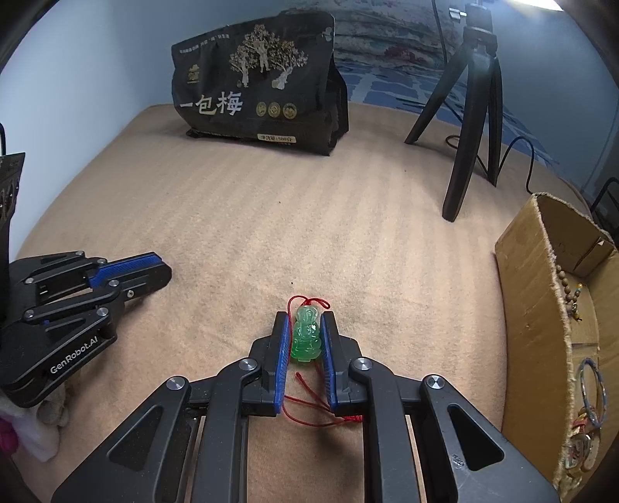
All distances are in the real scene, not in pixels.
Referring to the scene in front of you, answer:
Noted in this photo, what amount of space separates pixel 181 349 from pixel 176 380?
6.7 centimetres

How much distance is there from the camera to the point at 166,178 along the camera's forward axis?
224mm

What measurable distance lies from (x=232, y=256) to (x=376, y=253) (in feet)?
0.32

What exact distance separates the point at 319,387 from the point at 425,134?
324mm

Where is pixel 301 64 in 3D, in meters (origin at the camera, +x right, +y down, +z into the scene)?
(-0.003, -0.177, 0.167)

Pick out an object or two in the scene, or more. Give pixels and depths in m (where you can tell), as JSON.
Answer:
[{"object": "blue bangle", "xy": [594, 391]}, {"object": "cardboard box", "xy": [542, 310]}, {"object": "bead string", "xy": [569, 290]}, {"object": "green jade pendant", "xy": [306, 335], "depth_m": 0.114}]

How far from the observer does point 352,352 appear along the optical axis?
0.09m

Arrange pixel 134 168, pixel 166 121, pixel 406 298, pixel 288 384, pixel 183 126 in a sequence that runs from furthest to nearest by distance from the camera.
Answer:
1. pixel 166 121
2. pixel 183 126
3. pixel 134 168
4. pixel 406 298
5. pixel 288 384

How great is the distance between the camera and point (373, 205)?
7.17 inches

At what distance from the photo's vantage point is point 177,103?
249 millimetres

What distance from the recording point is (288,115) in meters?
0.21

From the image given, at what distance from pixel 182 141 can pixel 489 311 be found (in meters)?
0.40

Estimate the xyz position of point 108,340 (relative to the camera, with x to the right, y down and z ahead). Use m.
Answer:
(-0.103, 0.043, 0.087)

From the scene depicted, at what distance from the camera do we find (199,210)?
0.19 m

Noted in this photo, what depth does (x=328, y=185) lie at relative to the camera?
0.648 feet

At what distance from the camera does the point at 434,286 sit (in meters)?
0.14

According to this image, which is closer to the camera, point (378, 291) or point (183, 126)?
point (378, 291)

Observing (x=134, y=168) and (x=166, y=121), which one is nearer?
(x=134, y=168)
